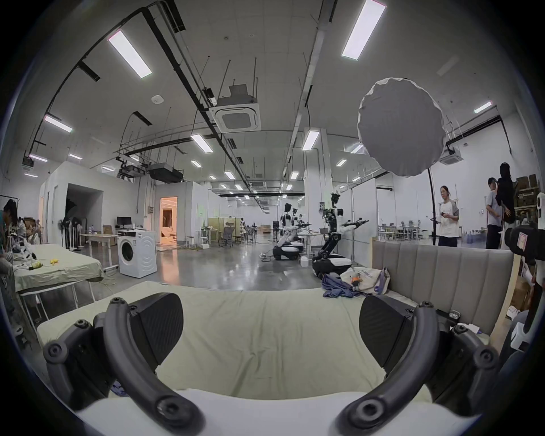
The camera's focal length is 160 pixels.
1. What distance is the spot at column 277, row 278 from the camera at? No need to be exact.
That's 2.8 metres.
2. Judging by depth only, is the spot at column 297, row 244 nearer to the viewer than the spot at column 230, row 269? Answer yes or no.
no
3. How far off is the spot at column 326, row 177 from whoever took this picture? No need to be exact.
Approximately 6.3 metres.
